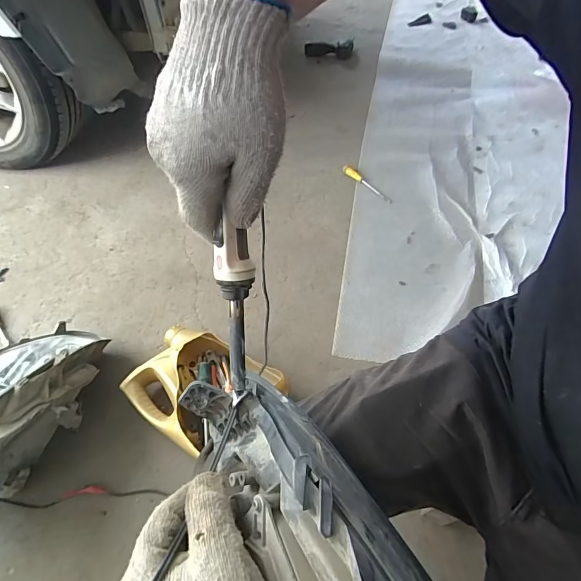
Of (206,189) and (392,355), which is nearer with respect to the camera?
(206,189)

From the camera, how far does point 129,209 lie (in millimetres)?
1188

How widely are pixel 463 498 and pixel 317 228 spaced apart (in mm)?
805

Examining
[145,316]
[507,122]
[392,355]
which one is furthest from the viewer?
[507,122]

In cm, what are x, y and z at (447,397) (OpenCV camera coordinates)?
(15.6, 10.7, 38.6)

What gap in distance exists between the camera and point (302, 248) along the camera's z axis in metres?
1.042

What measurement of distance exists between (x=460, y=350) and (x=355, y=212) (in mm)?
740

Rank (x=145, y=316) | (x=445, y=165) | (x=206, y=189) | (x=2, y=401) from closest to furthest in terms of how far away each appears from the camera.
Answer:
(x=206, y=189)
(x=2, y=401)
(x=145, y=316)
(x=445, y=165)

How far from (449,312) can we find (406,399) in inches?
20.68

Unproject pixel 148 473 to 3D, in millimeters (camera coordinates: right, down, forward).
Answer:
(-266, 342, 725)

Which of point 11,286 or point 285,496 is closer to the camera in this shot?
point 285,496

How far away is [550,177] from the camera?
3.817 ft

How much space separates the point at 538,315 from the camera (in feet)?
1.146

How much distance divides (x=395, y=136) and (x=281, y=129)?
1.245m

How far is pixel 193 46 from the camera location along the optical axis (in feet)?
0.678

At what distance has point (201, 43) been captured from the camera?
204 mm

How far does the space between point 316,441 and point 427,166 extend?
1.130 meters

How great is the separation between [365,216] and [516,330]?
741 millimetres

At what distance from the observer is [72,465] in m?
0.737

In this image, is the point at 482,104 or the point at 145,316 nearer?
the point at 145,316

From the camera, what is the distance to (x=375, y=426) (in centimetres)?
36.7

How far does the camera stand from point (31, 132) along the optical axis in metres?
1.199

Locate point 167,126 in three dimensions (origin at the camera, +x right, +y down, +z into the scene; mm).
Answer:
(-70, -94, 222)
